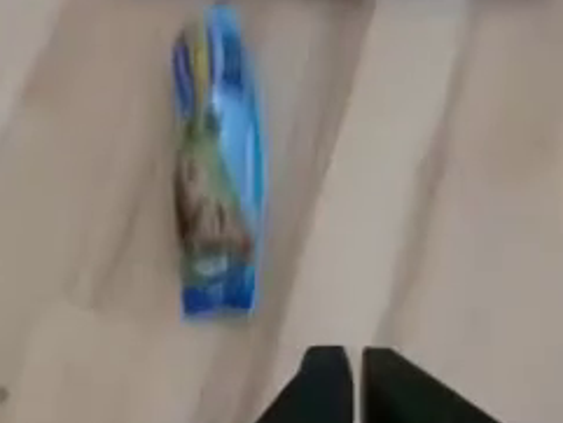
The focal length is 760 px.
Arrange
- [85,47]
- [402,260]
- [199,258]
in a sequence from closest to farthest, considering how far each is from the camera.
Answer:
[199,258] → [402,260] → [85,47]

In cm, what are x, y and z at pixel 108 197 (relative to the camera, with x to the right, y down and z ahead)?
(-7.1, -0.5, 31.0)

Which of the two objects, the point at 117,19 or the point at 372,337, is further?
the point at 117,19

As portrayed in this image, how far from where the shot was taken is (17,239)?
30.3 centimetres

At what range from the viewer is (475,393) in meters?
0.288

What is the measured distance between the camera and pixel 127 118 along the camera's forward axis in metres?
0.322

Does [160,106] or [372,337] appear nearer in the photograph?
[372,337]

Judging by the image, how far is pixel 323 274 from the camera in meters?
0.302

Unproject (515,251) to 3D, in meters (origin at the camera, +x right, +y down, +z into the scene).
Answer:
(0.095, 0.016, 0.308)

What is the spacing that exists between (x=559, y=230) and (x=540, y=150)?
3.6 cm

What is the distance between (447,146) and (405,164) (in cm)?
2.0

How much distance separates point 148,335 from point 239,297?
39 millimetres

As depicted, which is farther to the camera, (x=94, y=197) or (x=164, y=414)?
(x=94, y=197)

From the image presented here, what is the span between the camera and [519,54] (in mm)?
339

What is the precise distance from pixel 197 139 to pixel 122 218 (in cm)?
4.8

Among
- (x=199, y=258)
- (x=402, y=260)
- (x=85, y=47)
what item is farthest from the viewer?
(x=85, y=47)

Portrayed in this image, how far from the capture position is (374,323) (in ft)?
0.971

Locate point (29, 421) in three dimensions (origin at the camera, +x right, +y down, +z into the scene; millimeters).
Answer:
(-95, 79, 279)

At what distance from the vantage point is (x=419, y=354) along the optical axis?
0.959 ft

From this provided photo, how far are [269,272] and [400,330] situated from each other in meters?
0.056

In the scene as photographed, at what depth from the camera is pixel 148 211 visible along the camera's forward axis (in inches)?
12.15

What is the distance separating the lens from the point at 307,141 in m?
0.321

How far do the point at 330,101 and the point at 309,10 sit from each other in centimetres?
4.6
